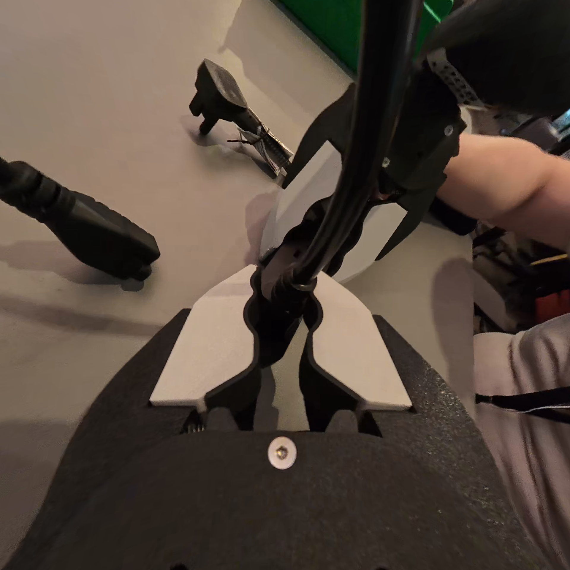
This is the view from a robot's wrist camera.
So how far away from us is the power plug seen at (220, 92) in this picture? around 6.8 inches
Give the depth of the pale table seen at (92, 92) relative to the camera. around 7.0 inches
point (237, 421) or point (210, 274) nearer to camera point (237, 421)
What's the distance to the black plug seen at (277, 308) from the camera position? around 4.5 inches
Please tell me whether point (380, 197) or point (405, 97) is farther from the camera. point (380, 197)
